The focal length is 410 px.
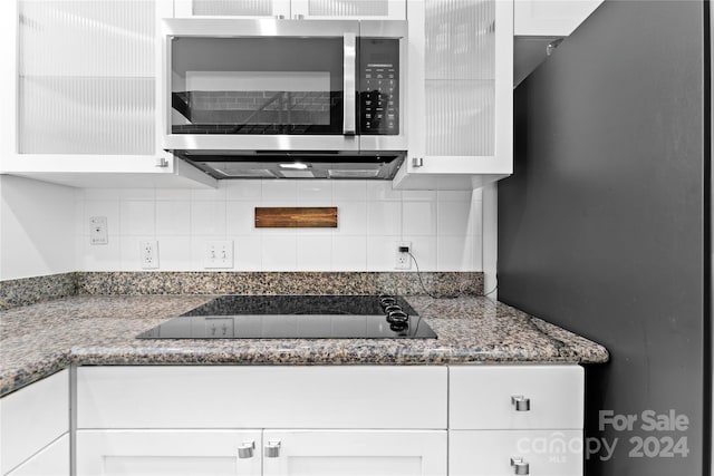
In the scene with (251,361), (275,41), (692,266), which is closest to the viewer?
(692,266)

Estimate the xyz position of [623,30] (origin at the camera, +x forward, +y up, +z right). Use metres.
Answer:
(0.89, 0.45, 0.58)

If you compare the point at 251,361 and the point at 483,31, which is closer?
the point at 251,361

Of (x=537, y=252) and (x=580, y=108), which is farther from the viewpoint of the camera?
(x=537, y=252)

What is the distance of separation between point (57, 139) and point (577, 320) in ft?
5.38

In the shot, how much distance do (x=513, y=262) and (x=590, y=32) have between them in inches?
29.8

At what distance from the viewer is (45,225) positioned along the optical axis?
152cm

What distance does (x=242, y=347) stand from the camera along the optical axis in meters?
0.94

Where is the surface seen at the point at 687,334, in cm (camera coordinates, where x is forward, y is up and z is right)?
(70, -17, 57)

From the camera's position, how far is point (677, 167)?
72 cm

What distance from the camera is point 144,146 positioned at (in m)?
1.30

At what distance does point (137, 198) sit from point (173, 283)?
38cm

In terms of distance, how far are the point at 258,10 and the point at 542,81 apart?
3.02 feet

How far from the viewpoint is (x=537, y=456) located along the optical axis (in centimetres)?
95

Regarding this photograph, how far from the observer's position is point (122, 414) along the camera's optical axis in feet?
3.11

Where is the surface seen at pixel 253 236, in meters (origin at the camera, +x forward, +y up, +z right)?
(1.69, 0.00, -0.43)

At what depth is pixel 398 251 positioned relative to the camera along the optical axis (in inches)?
66.5

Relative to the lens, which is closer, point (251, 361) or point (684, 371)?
point (684, 371)

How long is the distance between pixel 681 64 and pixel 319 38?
0.90m

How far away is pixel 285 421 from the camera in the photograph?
3.13 feet

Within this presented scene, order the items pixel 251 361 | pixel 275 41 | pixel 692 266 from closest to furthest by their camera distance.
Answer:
pixel 692 266 < pixel 251 361 < pixel 275 41

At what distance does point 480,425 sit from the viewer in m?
0.96

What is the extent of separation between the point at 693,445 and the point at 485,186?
1135mm
